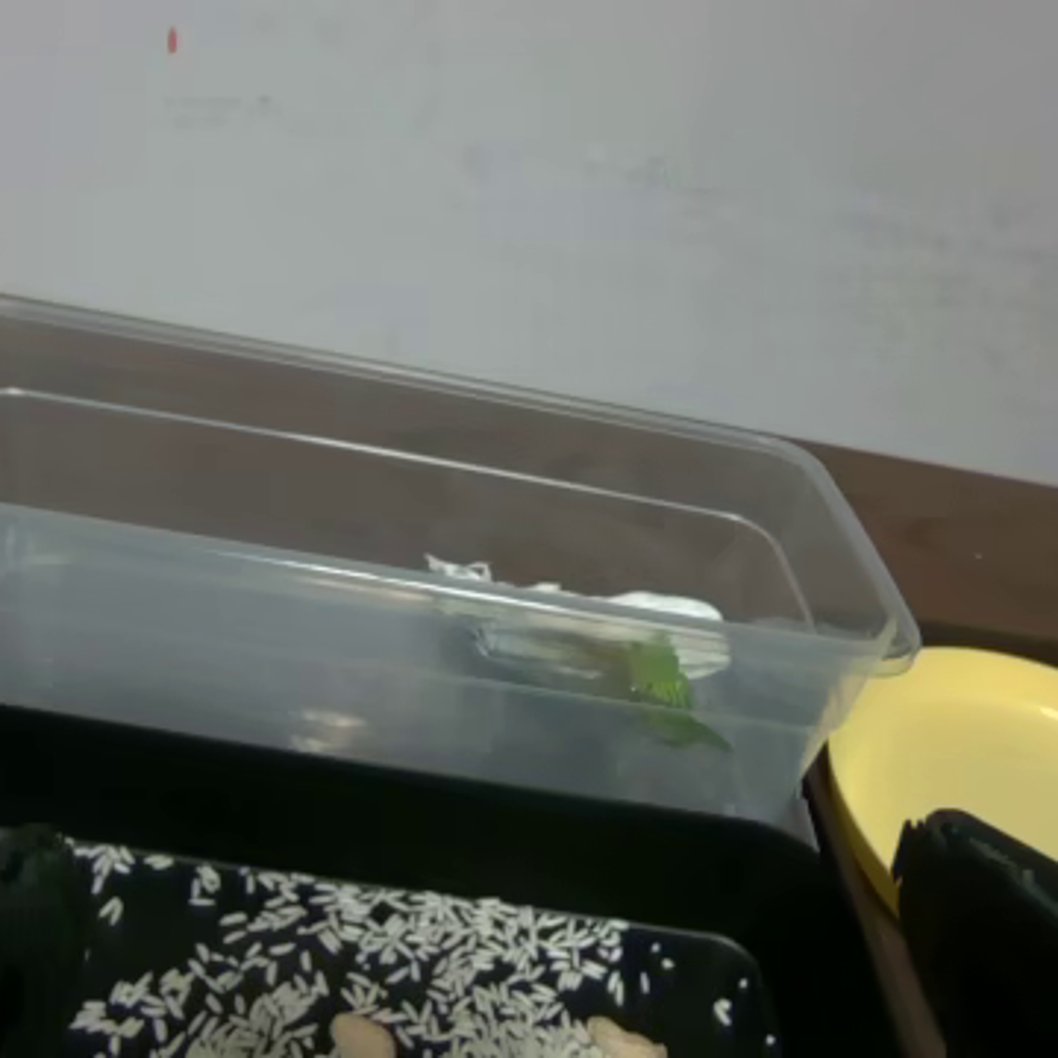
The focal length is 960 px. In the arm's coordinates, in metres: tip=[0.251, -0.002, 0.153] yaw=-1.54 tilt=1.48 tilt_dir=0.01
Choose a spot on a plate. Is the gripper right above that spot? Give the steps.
Plate: at (988, 736)
Spot straight below the gripper: below the picture
Gap right in the picture ≈ 0.239 m
Gap up in the picture ≈ 0.221 m
Picture right, in the arm's axes = (cos(yaw), sin(yaw)) = (cos(-1.54), sin(-1.54)) = (0.031, -1.000)
Picture up, in the arm's axes = (-sin(yaw), cos(yaw)) = (1.000, 0.031)
Move = gap right × picture right + gap up × picture up = 0.239 × (0.031, -1.000) + 0.221 × (1.000, 0.031) = (0.228, -0.232) m
Goal = tip + move = (0.251, -0.002) + (0.228, -0.232) = (0.479, -0.234) m
Distance to move = √(0.228² + (-0.232)²) = 0.325 m
Lined up (within 0.02 m)? 0.325 ≥ 0.02, so no
